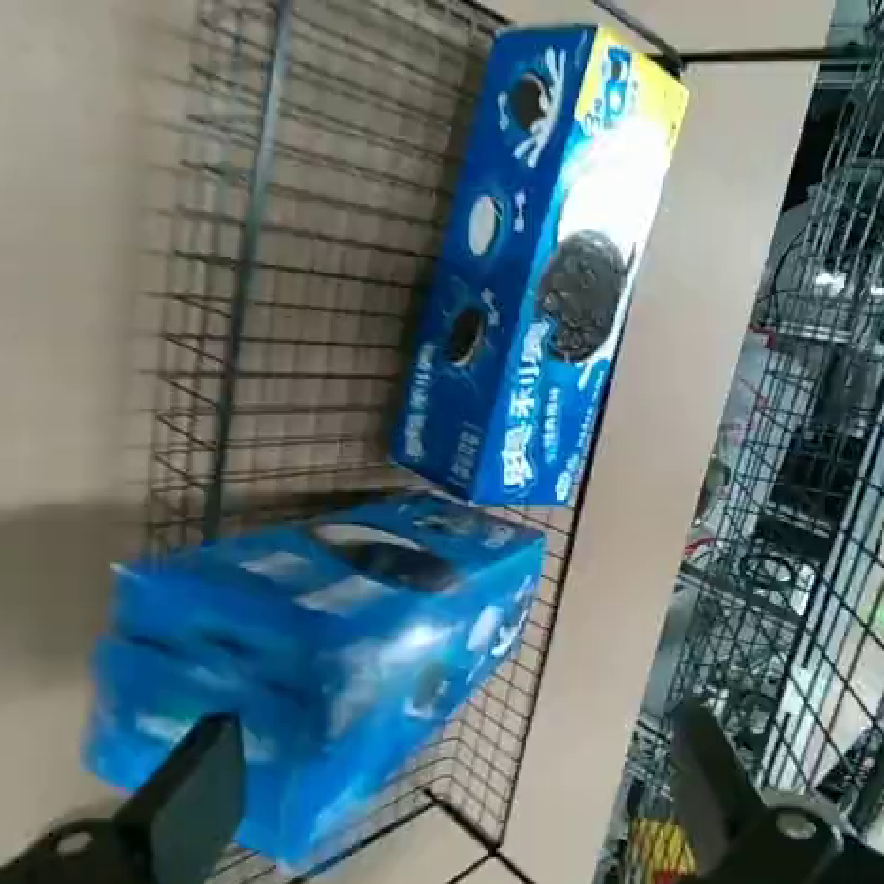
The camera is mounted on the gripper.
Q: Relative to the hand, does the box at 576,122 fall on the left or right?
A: right
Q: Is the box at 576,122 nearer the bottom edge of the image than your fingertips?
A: no
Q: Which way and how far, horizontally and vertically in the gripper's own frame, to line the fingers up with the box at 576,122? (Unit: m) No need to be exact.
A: right by 0.03; up by 0.16
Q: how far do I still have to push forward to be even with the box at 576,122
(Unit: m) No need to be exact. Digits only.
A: 0.11
